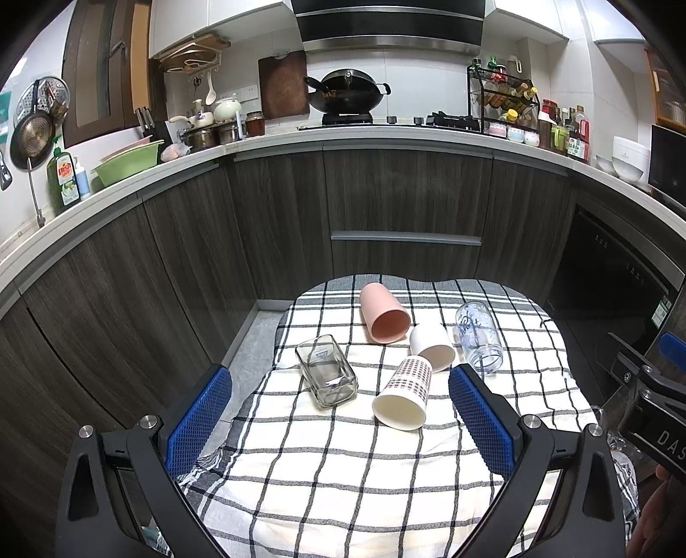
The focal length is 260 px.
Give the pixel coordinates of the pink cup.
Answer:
(383, 314)

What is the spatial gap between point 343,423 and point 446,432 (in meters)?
0.147

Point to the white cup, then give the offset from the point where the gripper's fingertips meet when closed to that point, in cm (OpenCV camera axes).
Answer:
[433, 346], offset (13.5, 4.4, 23.0)

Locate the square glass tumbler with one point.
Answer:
(326, 371)

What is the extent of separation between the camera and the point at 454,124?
32.47 inches

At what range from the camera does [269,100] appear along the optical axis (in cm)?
112.4

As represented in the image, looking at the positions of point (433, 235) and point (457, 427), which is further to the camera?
point (433, 235)

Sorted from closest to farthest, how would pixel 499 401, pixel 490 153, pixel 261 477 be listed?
pixel 499 401 < pixel 261 477 < pixel 490 153

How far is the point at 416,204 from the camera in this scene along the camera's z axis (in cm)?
86.9

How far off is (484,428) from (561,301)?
1165 mm

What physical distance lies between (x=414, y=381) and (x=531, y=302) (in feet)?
1.369

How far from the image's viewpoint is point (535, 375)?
13.83 inches

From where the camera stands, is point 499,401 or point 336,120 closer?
point 499,401

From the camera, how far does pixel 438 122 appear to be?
32.78 inches

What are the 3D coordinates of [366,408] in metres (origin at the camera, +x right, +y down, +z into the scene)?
(0.038, 0.168, 0.353)

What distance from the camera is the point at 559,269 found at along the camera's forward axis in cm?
83.8

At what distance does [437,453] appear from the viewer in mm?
282

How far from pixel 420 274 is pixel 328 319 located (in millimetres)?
633

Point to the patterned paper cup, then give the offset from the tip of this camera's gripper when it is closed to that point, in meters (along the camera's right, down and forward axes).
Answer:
(403, 399), offset (0.076, 0.095, 0.161)

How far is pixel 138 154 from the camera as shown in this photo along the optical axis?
65.9 centimetres

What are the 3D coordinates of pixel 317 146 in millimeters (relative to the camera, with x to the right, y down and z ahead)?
(-75, -488, 793)

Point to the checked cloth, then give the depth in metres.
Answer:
(344, 463), 0.285 metres
